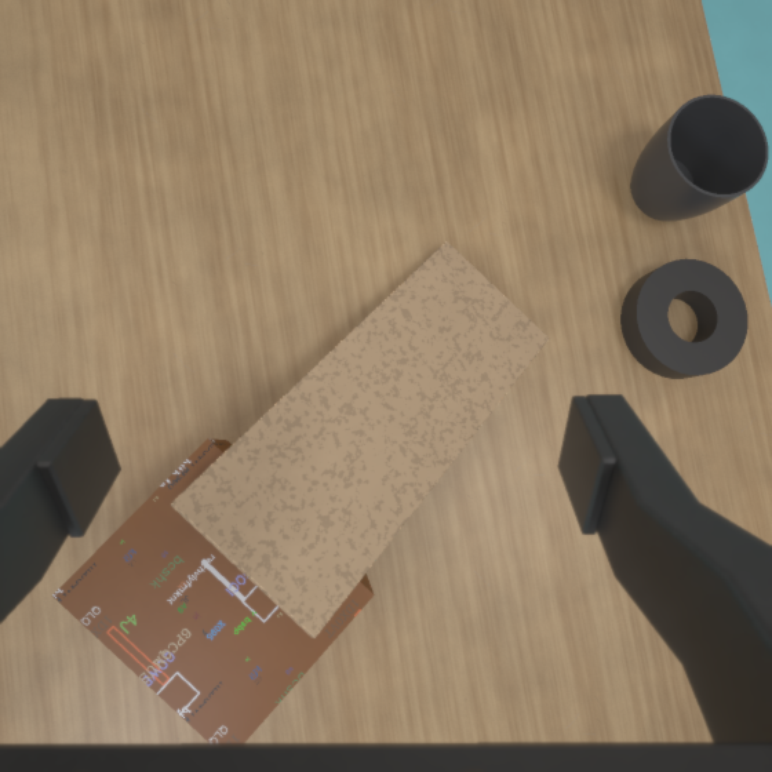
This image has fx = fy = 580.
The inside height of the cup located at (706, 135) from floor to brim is 2 in.
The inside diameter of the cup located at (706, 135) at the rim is 2 in.
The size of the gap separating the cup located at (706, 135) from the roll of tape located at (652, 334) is 1 in.
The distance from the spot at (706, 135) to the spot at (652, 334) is 5 in.
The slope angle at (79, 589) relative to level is 0°.
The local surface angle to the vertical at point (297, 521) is 71°.
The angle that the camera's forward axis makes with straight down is 9°.
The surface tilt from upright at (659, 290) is 90°.
